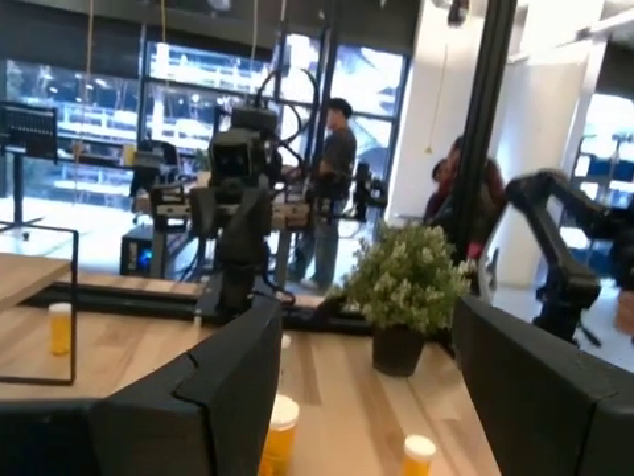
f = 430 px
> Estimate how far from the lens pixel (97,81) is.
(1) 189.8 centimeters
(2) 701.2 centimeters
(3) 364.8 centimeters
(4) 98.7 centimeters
3
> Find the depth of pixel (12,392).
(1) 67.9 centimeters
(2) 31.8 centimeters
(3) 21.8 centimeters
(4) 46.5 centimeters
4
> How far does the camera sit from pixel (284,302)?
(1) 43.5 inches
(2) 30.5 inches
2
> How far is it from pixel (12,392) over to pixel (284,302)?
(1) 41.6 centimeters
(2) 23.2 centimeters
1
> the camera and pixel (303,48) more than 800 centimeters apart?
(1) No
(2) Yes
1
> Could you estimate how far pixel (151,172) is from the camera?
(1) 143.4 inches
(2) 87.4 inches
1
